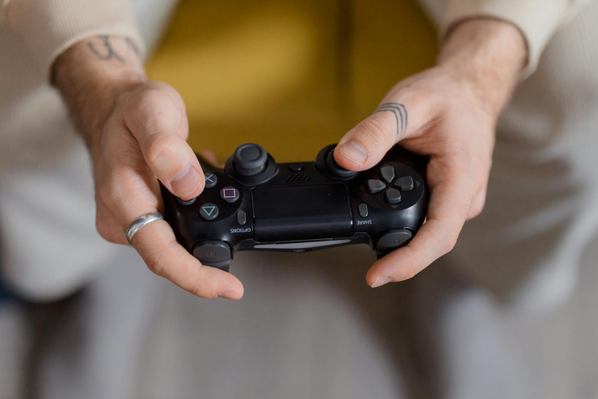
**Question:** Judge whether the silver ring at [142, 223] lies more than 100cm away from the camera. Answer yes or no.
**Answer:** no

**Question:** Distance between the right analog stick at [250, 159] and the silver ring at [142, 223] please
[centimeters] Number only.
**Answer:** 7.3

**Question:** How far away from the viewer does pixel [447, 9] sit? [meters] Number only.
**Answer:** 0.539

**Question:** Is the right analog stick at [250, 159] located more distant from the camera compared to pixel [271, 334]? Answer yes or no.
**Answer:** no

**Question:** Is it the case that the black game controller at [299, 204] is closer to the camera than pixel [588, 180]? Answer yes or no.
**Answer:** yes

